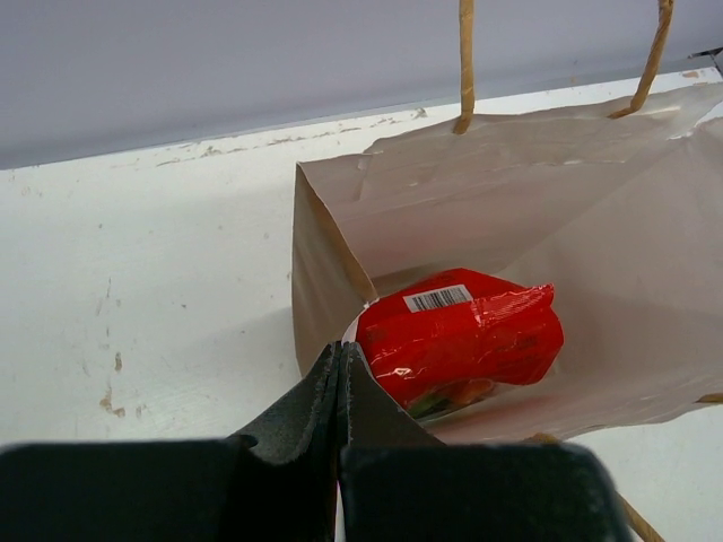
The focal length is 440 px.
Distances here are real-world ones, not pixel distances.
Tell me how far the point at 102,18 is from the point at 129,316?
230mm

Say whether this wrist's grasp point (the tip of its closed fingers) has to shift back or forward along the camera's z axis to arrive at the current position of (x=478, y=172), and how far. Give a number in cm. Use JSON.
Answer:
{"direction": "forward", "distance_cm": 6.5}

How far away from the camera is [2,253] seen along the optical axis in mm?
375

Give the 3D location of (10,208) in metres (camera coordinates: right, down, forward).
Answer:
(-0.319, -0.059, 0.388)

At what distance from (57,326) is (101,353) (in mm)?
44

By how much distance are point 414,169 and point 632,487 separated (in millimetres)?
392

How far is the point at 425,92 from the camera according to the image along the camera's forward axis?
0.50 metres

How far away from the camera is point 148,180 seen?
1.367ft

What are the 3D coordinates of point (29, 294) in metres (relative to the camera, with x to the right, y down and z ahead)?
(-0.287, 0.017, 0.369)

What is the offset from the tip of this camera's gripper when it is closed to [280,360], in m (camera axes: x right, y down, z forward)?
(-0.069, 0.051, 0.239)

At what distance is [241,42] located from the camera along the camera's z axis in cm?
36.6

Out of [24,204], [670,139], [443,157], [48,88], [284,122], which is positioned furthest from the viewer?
[284,122]

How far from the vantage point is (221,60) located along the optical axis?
378 mm

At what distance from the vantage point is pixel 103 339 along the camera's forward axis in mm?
368

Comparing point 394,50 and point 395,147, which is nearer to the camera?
point 395,147

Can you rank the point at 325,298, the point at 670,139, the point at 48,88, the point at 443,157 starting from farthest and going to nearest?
the point at 48,88, the point at 670,139, the point at 443,157, the point at 325,298

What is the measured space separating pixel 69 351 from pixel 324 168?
31.5 centimetres

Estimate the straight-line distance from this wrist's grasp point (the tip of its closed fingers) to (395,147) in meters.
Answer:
0.08

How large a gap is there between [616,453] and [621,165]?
304mm

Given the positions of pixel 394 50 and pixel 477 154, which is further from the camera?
pixel 394 50

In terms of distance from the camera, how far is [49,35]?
1.022 ft

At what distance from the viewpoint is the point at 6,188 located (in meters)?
0.39

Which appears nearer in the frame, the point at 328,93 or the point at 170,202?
the point at 170,202

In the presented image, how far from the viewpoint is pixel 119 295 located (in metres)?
0.38

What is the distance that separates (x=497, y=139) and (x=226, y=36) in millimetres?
275

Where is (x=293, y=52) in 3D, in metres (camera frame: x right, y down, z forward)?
(-0.068, -0.200, 0.394)

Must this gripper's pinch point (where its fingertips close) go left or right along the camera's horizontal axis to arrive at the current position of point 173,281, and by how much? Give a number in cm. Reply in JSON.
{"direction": "left", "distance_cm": 16.7}
